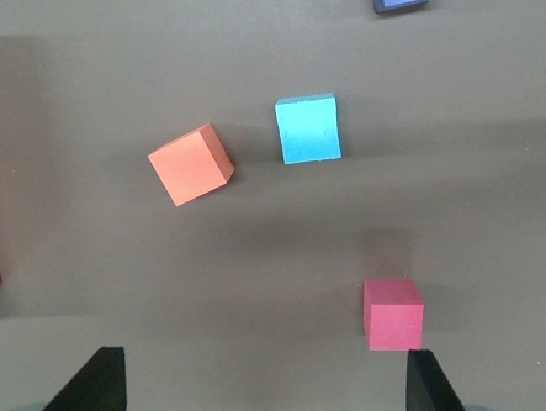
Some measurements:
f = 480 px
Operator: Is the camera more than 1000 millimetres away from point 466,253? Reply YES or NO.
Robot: NO.
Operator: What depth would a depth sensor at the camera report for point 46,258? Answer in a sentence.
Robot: The distance from the camera to point 46,258 is 597 millimetres.
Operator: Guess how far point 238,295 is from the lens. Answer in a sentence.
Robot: The z-distance from the camera to point 238,295 is 600 millimetres.
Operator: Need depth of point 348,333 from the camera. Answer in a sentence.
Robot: The distance from the camera to point 348,333 comes out to 609 millimetres.
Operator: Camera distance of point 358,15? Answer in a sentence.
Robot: From where the picture was taken, point 358,15 is about 488 millimetres away.
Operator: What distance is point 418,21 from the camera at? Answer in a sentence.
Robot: From the lens, point 418,21 is about 486 millimetres away.
